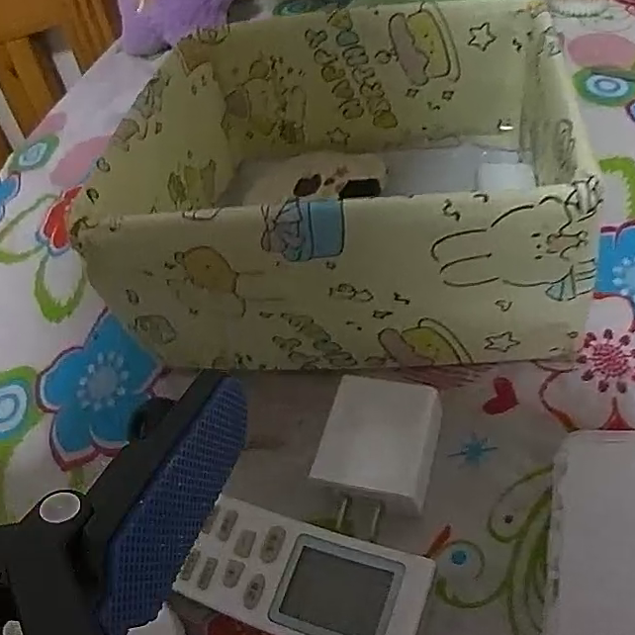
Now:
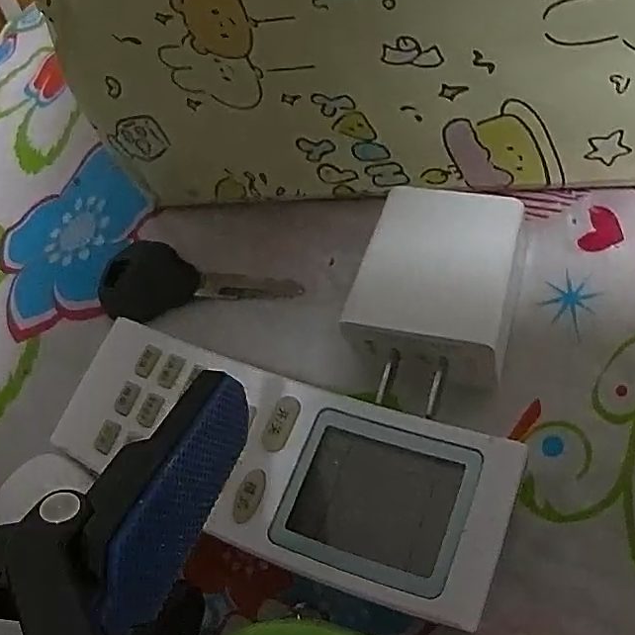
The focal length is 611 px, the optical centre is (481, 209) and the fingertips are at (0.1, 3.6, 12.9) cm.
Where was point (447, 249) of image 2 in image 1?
[381, 428]
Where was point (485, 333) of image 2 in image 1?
[406, 487]
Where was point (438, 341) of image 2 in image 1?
[375, 492]
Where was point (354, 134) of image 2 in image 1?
[314, 336]
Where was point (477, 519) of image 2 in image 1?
[401, 606]
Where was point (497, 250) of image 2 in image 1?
[415, 429]
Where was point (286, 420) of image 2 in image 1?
[276, 542]
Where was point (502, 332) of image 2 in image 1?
[421, 482]
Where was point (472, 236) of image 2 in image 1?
[398, 419]
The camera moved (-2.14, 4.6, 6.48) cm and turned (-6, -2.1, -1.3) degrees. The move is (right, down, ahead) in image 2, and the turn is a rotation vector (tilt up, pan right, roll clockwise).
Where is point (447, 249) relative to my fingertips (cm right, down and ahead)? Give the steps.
Same point in image 1: (381, 428)
Lens distortion: too large to triangulate
Depth by eye ~ 15.8 cm
Right of the camera = (x - centre x) * depth / focal length = (447 - 481) * 15.8 / 611 = -0.9 cm
Down from the camera = (y - centre y) * depth / focal length = (249 - 209) * 15.8 / 611 = 1.0 cm
Offset = (right, down, depth) - fingertips = (-0.9, 1.0, 15.8) - (0.1, 3.6, 12.9) = (-1.0, -2.6, 2.9) cm
Between the fingers? no
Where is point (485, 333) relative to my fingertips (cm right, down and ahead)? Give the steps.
Same point in image 1: (406, 487)
Lens distortion: too large to triangulate
Depth by eye ~ 14.2 cm
Right of the camera = (x - centre x) * depth / focal length = (485 - 481) * 14.2 / 611 = 0.1 cm
Down from the camera = (y - centre y) * depth / focal length = (333 - 209) * 14.2 / 611 = 2.9 cm
Offset = (right, down, depth) - fingertips = (0.1, 2.9, 14.2) - (0.1, 3.6, 12.9) = (0.0, -0.7, 1.3) cm
Between the fingers? maybe
